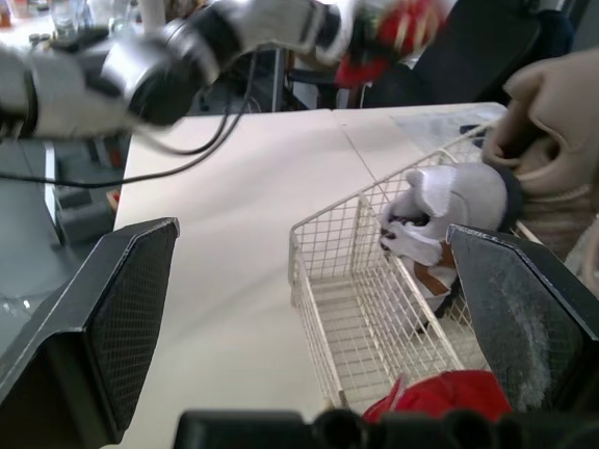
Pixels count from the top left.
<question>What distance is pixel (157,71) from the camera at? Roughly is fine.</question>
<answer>0.32 m</answer>
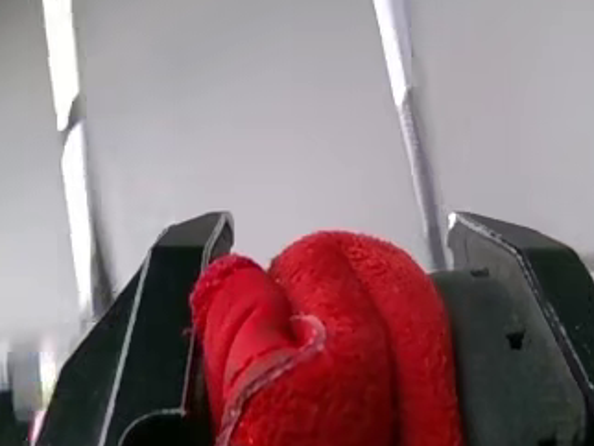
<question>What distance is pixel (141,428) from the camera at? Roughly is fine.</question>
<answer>0.06 m</answer>
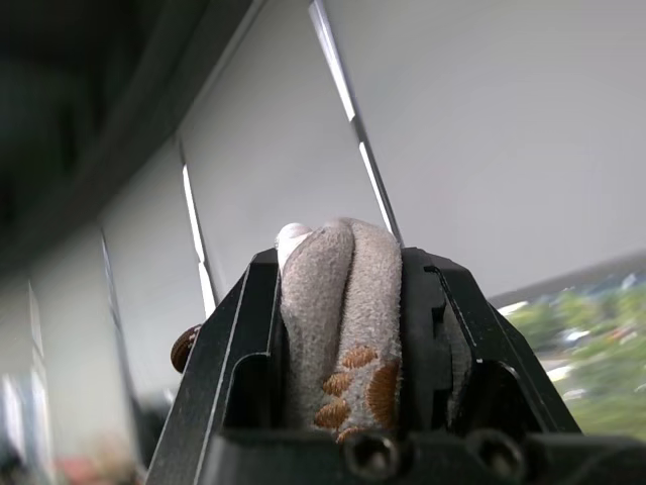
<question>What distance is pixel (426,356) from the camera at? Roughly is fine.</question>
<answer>0.07 m</answer>
